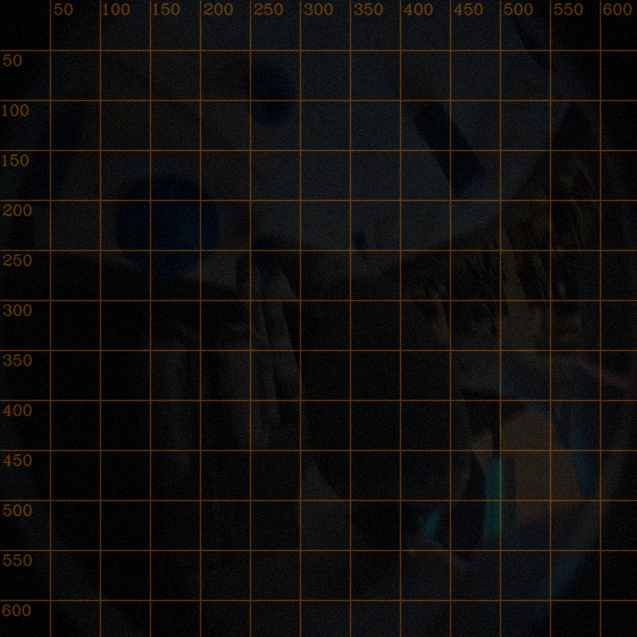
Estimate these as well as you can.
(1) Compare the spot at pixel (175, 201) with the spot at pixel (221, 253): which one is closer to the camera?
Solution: spot at pixel (175, 201)
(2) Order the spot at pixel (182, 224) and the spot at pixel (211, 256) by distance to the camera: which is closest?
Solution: spot at pixel (182, 224)
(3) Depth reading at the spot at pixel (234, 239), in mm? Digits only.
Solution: 124
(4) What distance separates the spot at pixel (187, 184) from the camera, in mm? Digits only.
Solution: 68
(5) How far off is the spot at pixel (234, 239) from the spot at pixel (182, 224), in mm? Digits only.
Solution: 52
